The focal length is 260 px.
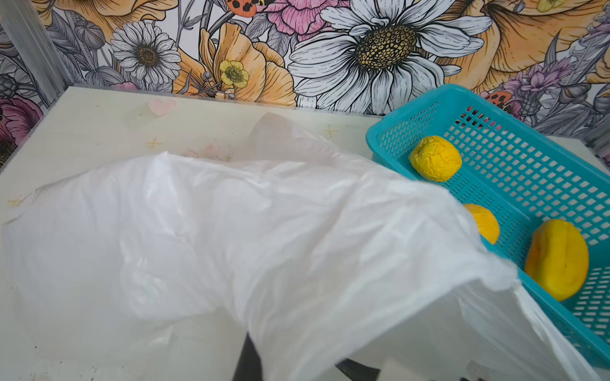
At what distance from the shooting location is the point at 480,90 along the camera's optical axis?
58.0 cm

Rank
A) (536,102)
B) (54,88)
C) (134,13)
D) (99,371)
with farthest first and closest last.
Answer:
(536,102), (54,88), (134,13), (99,371)

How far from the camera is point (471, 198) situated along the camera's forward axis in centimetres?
49.6

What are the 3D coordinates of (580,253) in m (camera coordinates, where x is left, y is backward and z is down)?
(-0.362, -0.413, 0.076)

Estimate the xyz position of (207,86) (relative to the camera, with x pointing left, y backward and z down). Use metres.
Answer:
(0.209, -0.518, -0.206)

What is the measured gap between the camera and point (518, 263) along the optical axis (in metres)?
0.44

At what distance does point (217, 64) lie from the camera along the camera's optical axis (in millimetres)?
481

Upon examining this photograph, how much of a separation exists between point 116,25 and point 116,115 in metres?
0.15

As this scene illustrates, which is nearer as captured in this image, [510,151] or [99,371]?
[99,371]

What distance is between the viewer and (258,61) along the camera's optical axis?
485mm

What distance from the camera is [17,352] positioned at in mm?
249

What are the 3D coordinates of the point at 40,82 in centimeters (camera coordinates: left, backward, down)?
(51.1, -42.9, -19.4)

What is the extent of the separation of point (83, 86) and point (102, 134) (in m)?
0.18

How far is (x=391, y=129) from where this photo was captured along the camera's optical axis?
0.41 meters

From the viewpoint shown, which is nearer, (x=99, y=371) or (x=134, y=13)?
(x=99, y=371)

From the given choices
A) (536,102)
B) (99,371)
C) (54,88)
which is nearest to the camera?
(99,371)

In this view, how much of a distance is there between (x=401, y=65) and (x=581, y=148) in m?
0.45

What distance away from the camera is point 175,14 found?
0.41 meters

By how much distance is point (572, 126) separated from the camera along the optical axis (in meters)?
0.69

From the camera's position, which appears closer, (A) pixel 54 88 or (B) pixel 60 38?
(B) pixel 60 38

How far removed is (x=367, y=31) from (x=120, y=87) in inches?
19.94

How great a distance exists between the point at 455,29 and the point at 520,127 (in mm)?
184

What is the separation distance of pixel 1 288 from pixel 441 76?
0.75m
